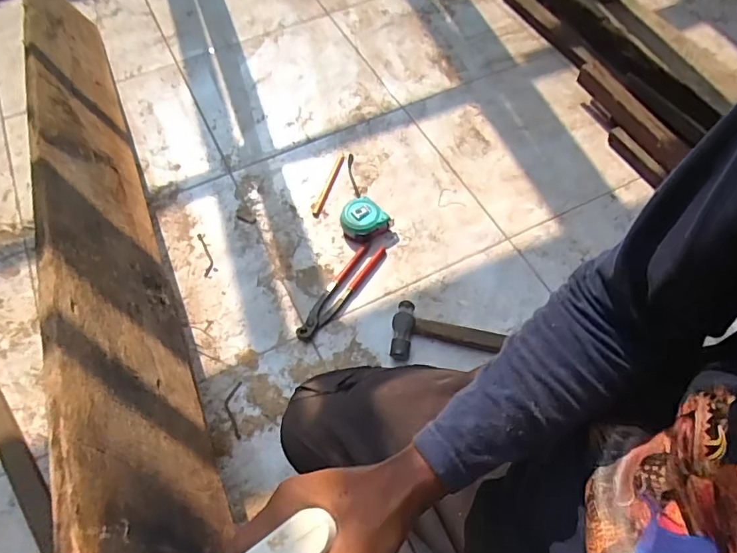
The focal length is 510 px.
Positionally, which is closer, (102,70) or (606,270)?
(606,270)

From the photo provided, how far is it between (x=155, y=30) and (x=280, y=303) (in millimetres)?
922

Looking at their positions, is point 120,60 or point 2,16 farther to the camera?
point 2,16

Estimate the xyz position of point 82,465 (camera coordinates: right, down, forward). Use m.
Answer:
(-0.238, 0.158, 0.430)

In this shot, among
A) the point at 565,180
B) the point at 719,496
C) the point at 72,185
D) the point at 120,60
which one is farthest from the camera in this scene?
the point at 120,60

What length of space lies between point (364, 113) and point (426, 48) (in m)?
0.286

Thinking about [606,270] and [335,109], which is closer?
[606,270]

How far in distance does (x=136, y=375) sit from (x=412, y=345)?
40.9 cm

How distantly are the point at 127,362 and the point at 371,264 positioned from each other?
1.482 ft

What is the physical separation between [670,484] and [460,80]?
104.5 centimetres

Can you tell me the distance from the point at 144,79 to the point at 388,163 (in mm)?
640

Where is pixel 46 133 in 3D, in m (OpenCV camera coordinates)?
(-0.471, -0.210, 0.753)

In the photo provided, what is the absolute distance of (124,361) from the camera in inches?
22.21

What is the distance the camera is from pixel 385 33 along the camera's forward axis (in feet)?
4.336

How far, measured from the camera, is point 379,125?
1117mm

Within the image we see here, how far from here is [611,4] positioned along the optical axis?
1187 mm

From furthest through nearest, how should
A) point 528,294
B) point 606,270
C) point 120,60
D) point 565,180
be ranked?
point 120,60 → point 565,180 → point 528,294 → point 606,270

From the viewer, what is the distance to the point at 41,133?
74.0 cm

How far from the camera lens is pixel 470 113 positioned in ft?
3.640

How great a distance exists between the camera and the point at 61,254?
59.7 cm

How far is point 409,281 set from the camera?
89.2cm

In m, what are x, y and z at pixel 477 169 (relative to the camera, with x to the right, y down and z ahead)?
(0.221, -0.216, 1.027)

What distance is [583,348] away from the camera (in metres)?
0.353
